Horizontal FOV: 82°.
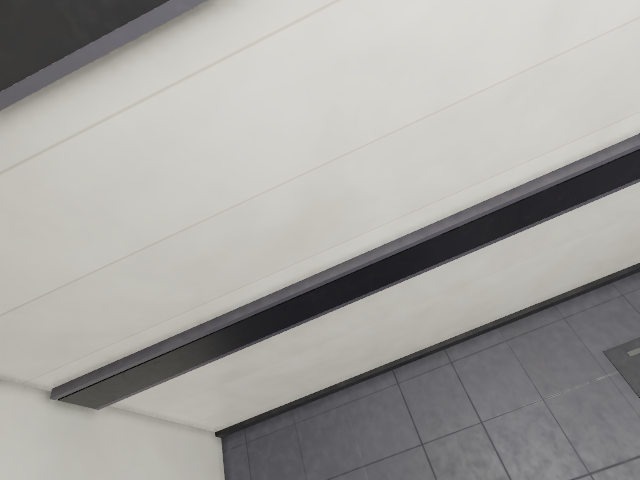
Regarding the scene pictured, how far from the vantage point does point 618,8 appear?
740 millimetres

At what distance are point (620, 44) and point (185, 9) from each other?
897 mm

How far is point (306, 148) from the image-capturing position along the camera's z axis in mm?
795

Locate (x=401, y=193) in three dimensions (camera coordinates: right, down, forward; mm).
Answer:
(216, -123, 985)

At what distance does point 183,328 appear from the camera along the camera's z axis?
119.7cm

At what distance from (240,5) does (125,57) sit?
0.642 feet

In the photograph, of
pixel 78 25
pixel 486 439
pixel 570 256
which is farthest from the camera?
pixel 486 439

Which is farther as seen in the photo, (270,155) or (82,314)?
(82,314)

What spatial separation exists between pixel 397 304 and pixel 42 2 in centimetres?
132.8

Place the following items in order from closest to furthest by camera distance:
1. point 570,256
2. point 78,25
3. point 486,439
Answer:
point 78,25
point 570,256
point 486,439

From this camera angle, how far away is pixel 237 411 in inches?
75.75

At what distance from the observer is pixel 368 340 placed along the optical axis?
1676 mm

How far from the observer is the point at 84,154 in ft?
2.215

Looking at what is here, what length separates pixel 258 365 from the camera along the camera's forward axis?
156.5cm

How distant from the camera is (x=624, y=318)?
1.784 m

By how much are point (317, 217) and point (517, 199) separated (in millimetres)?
599

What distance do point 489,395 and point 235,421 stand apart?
1.330 meters

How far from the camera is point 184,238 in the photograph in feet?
2.949

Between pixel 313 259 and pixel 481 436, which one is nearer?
pixel 313 259

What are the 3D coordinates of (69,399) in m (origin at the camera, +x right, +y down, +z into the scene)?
(-0.864, 0.550, 1.279)

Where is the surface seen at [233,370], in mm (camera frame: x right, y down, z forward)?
(-358, 541, 1536)

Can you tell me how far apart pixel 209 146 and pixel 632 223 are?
1662mm

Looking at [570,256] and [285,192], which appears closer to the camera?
[285,192]
